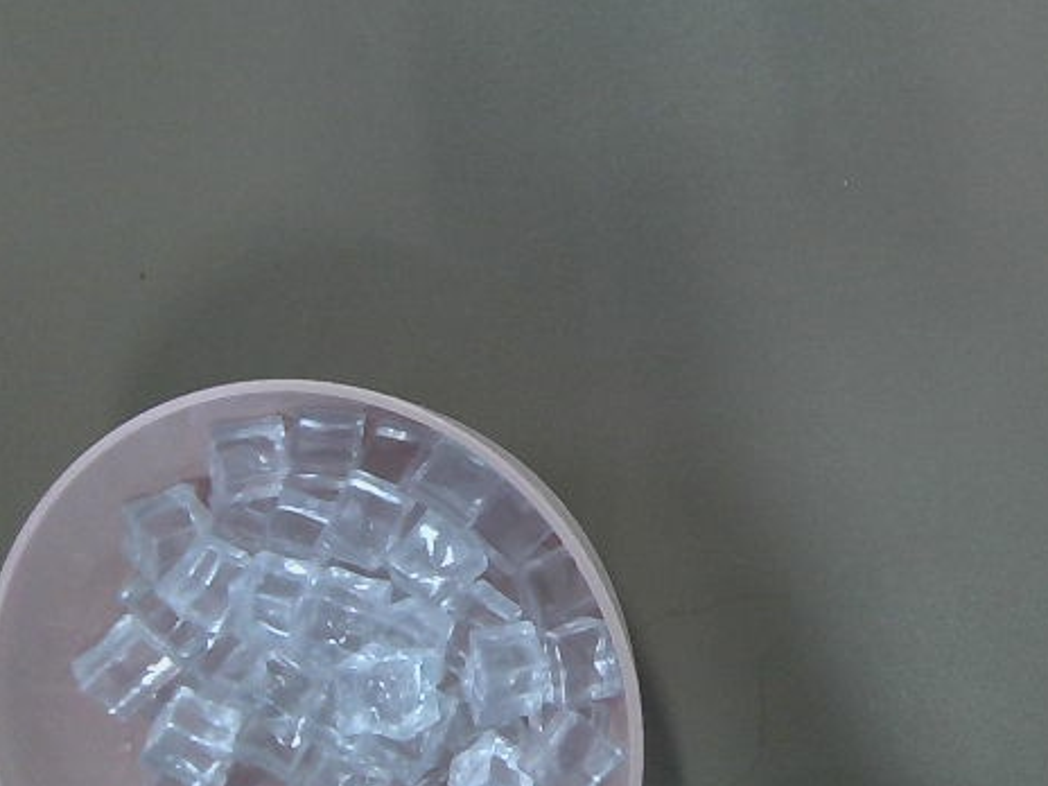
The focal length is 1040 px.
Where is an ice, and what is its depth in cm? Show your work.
Location: (127, 667)
Endpoints: (96, 697), (153, 640)
Span in pixels = √((153 - 96)² + (697 - 640)²) = 81 px
Real span ≈ 2.5 cm
Depth = focal length · real span / span in pixels = 1040 · 2.5 / 81 = 32.1 cm
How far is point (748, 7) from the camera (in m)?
0.36
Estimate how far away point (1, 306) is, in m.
0.41
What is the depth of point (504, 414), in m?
0.38
